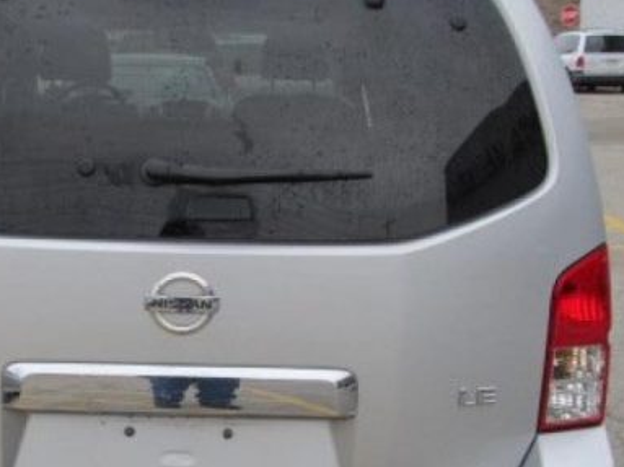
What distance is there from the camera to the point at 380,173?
231 cm

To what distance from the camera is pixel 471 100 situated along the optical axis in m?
2.40

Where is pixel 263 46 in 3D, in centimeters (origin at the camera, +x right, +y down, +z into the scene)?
(-11, -41, 237)

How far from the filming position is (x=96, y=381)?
2.18 meters

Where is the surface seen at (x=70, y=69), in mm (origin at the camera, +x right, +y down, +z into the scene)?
(-531, -364, 2310)

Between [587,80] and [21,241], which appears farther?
[587,80]

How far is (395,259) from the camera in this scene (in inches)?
87.9

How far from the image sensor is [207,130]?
7.54 feet

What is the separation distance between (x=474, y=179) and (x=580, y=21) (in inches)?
1529

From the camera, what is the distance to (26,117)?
7.44 ft

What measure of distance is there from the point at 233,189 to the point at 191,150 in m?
0.13

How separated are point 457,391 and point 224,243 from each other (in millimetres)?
590

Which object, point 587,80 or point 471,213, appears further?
point 587,80

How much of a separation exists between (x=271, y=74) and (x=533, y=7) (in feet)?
2.16

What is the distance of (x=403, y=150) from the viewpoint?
233cm

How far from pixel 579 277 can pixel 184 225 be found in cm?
88

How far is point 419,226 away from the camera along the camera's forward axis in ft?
7.48

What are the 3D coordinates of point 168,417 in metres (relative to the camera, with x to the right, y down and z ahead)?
(-0.31, 0.39, 2.23)

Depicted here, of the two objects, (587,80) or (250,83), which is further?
(587,80)

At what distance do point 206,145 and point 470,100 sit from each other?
0.59m

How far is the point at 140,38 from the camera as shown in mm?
2364
